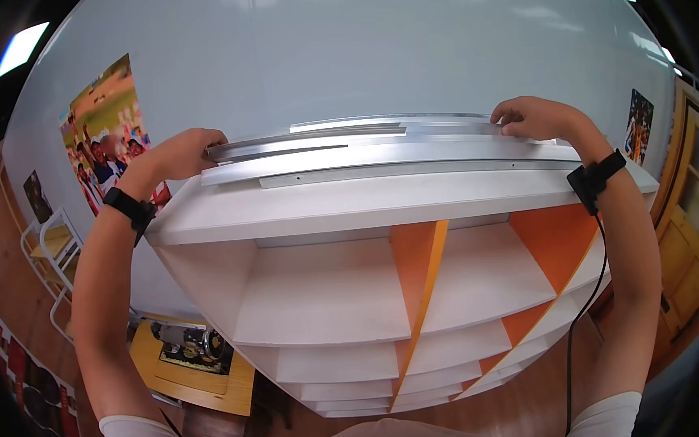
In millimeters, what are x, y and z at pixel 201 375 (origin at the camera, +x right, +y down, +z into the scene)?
(-628, 668, 759)

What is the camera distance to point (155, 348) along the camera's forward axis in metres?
0.817

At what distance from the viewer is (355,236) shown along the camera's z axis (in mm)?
683

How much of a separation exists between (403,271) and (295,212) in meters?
0.375

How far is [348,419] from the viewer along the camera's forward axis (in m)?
1.168

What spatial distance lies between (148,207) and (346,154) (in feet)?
0.889

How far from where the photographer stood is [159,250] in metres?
0.292

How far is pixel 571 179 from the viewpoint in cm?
24.6

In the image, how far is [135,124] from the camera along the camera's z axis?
1.413 ft

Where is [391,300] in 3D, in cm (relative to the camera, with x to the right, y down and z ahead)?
(10.0, 19.5, 56.8)

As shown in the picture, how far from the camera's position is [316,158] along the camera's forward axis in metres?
0.315

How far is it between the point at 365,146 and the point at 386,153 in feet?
0.098

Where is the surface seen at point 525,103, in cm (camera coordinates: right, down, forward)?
(25.7, -16.7, 26.4)

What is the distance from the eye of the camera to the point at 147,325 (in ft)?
2.996

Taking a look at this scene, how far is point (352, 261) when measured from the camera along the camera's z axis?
647 millimetres
